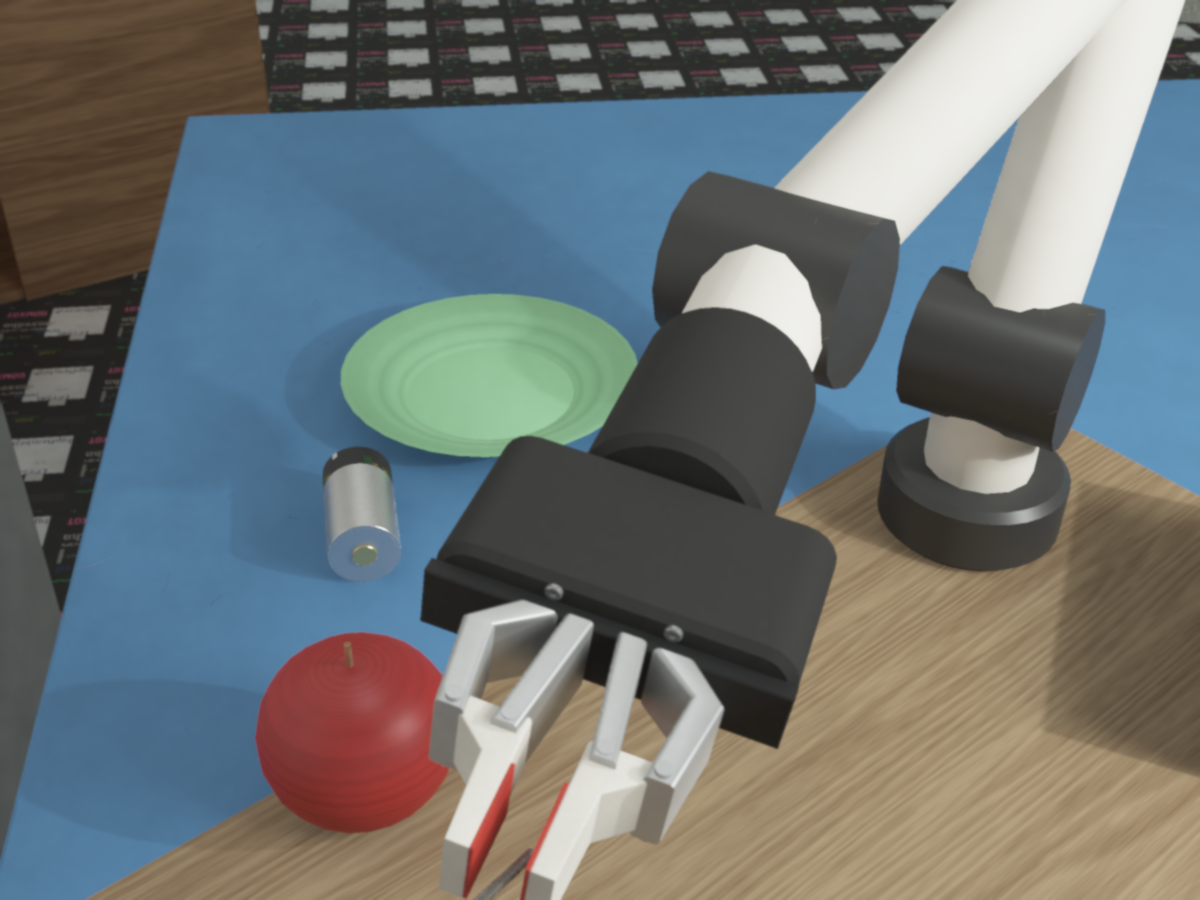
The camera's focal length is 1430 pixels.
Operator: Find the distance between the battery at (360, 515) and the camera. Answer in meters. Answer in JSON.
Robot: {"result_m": 0.640}
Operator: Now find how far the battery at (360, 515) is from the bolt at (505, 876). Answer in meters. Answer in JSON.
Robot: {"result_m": 0.328}
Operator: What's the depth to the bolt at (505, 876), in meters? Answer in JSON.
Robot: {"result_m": 0.332}
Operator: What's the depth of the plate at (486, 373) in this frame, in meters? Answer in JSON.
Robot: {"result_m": 0.788}
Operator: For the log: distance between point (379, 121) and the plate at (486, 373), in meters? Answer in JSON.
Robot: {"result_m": 0.362}
